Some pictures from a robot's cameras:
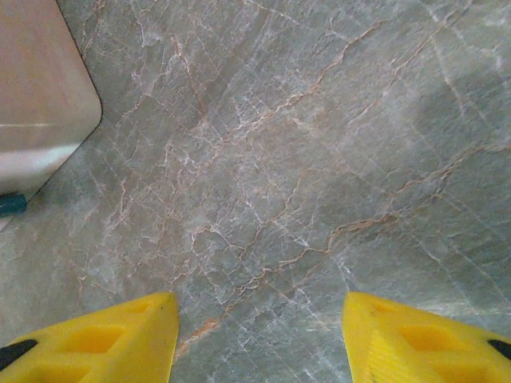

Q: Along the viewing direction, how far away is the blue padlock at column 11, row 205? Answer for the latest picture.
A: 223 millimeters
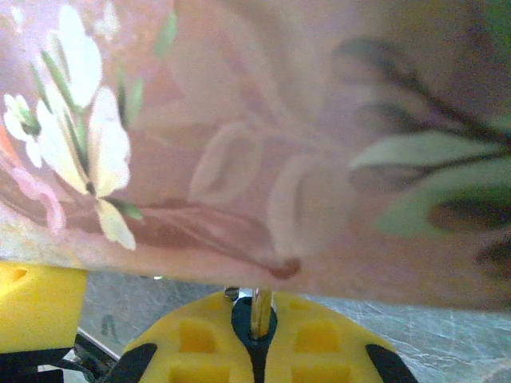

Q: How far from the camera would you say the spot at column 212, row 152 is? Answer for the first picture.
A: 147 millimeters
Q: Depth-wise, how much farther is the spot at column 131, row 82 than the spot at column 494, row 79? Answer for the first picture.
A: 77 millimeters
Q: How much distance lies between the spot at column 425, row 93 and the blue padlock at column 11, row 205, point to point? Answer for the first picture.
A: 266 millimeters
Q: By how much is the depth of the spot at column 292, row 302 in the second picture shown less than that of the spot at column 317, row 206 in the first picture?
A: 42 millimeters
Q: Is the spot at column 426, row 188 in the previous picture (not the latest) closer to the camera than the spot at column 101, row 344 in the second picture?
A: yes
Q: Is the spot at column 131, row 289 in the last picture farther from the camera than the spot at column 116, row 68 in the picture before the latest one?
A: yes
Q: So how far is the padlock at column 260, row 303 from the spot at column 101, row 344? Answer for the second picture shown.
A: 366 millimeters
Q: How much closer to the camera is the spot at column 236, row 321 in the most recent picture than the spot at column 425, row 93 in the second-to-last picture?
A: 26 millimeters
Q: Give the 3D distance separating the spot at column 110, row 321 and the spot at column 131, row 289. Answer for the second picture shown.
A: 87 millimeters
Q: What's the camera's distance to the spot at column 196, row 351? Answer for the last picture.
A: 67 millimeters
